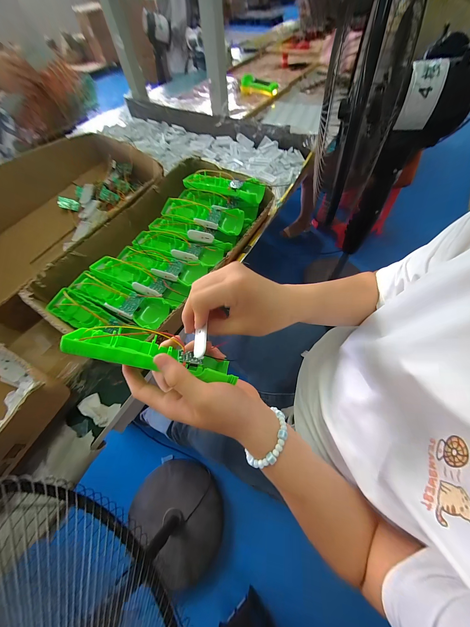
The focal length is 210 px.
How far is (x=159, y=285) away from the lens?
0.349m

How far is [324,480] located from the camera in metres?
0.245

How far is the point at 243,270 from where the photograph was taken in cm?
20.3

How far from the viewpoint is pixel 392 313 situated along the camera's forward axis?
26.2cm

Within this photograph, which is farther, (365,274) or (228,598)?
(228,598)

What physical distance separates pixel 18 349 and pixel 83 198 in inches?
13.31

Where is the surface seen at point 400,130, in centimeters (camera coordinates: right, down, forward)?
(30.1, -33.3, 38.4)

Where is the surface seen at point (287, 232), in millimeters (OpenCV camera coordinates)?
(381, -591, 1541)

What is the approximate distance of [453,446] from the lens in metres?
0.183

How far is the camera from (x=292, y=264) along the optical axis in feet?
4.496

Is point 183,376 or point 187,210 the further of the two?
point 187,210

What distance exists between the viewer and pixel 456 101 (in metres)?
0.358

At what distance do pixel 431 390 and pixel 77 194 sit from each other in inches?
26.80

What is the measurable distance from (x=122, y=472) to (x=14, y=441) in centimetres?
61.1

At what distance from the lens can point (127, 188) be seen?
483 millimetres

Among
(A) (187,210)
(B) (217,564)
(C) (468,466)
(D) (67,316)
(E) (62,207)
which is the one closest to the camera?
(C) (468,466)

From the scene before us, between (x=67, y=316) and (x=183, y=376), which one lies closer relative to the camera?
(x=183, y=376)

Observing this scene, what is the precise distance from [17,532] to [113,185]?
23.16 inches

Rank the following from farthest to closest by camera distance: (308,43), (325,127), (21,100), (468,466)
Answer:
(308,43) → (21,100) → (325,127) → (468,466)

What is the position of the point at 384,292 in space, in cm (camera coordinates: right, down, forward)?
(21.7, -3.0, 30.7)

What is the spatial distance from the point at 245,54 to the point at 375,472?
1917 millimetres

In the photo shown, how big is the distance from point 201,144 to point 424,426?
866 millimetres

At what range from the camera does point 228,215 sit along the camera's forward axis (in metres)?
0.399
